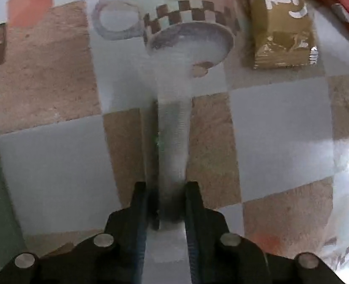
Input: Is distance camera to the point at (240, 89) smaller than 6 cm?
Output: No.
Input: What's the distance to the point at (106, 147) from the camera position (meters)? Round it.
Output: About 0.13 m.
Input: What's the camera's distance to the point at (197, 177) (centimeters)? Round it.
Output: About 14 cm.
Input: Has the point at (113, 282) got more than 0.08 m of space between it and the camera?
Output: No.
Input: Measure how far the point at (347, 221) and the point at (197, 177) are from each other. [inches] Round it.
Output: About 5 in.
